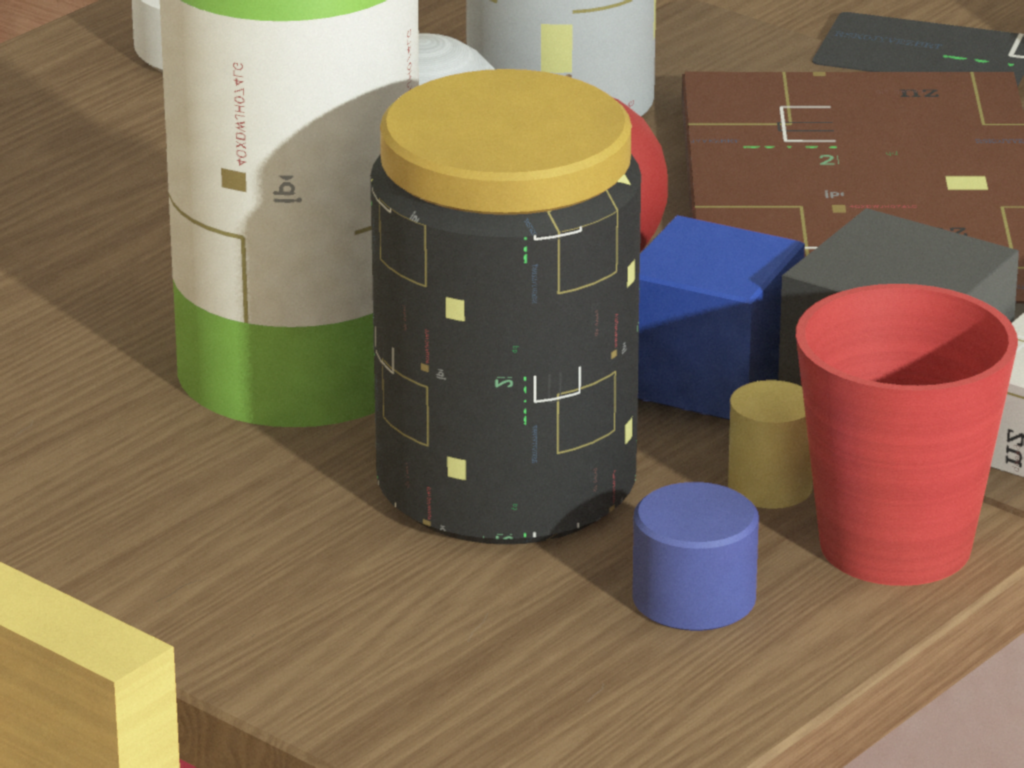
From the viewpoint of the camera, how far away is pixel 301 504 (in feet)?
4.482

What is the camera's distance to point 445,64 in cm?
151.7

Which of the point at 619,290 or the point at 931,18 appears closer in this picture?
the point at 619,290

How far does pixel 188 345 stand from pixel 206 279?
1.34 inches

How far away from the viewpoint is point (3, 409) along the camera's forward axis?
142.3 centimetres

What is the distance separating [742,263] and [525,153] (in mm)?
145

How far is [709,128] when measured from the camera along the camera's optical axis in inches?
62.46

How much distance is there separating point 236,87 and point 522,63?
25.2 centimetres

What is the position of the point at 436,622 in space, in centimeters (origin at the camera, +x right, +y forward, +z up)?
(-2.4, 130.2, -7.7)

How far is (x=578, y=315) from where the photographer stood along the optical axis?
130.2 cm

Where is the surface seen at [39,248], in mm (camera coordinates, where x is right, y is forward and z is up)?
(-179, 1530, 51)

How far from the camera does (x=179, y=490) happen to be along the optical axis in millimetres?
1374

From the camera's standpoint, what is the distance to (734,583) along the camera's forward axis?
129.2 centimetres

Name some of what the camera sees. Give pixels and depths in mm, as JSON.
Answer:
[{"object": "cylinder", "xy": [769, 445], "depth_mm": 1352}, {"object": "card", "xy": [918, 47], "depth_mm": 1679}]

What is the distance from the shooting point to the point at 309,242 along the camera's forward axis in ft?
4.516

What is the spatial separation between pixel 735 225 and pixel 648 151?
58 millimetres

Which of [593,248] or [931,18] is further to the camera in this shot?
[931,18]

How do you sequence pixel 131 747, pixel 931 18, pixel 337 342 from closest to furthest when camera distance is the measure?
pixel 131 747 → pixel 337 342 → pixel 931 18
